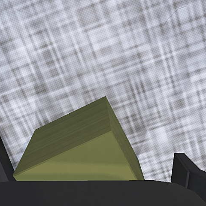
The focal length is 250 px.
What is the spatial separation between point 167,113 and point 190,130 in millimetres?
21

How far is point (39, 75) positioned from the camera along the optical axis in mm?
162

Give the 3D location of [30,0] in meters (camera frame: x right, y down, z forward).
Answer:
(-0.043, -0.061, 0.147)

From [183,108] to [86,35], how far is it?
8.1cm

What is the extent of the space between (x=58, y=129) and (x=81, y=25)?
64 millimetres

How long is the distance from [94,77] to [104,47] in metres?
0.020

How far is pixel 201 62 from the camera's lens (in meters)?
0.164

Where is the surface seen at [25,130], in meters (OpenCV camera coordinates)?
(-0.054, 0.019, 0.174)

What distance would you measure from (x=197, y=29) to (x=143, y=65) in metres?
0.039

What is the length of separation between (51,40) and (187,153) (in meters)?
0.123

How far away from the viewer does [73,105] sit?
17.0 centimetres

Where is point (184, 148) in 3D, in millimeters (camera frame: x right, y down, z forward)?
(58, 32, 184)

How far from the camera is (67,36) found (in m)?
0.155

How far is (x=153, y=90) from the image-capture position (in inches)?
6.64

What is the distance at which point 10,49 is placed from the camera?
15.6cm

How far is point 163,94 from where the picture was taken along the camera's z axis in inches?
6.68

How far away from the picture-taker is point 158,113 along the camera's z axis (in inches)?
6.85

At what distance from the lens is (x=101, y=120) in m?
0.133
